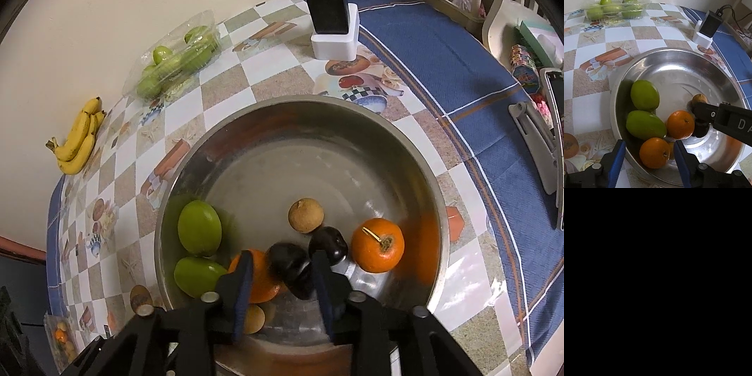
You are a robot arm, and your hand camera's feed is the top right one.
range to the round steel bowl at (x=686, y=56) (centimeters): 23.2
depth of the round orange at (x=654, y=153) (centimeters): 12.3
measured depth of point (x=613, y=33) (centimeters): 25.8
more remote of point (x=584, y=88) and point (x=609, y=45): point (x=609, y=45)
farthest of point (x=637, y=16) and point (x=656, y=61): point (x=637, y=16)
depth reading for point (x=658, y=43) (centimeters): 27.0
